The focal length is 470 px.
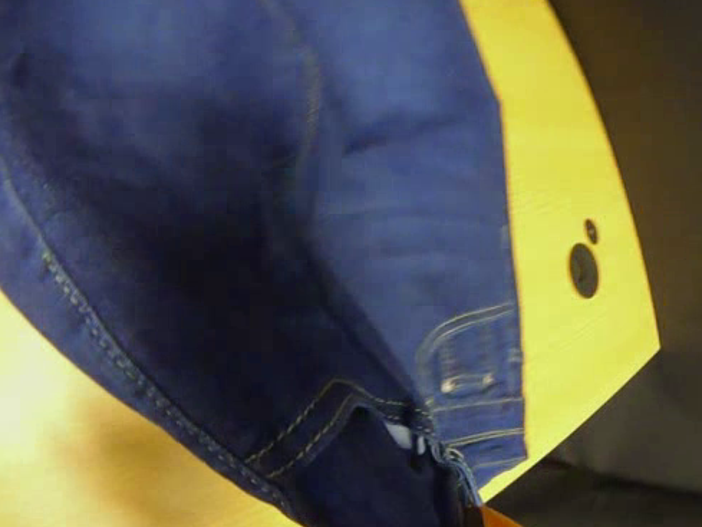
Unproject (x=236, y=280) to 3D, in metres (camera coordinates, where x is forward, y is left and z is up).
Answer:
(0.194, 0.050, -0.008)

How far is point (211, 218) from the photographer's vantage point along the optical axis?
19.7 cm

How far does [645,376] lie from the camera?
0.404 meters

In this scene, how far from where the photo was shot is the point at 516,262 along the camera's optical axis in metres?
0.324

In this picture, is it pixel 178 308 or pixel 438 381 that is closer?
pixel 178 308

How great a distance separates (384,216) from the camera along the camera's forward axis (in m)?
0.259

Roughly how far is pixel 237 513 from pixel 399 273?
0.574 ft

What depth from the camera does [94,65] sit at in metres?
0.181

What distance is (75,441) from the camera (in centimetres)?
17.2

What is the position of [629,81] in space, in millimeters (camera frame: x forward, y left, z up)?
(326, -236, 194)

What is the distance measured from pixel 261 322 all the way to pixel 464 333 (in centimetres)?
14.2

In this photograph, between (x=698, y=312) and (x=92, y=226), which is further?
(x=698, y=312)

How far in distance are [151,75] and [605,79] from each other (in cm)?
37.4

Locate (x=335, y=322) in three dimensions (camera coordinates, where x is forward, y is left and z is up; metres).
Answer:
(0.219, 0.008, -0.032)

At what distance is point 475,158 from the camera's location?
29.9cm

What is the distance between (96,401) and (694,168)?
0.449 metres

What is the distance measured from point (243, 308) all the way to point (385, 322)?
0.089m

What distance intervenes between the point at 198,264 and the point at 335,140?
0.361 feet

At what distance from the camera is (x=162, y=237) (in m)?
0.182

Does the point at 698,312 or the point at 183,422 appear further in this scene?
the point at 698,312

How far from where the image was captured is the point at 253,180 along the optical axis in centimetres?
21.2
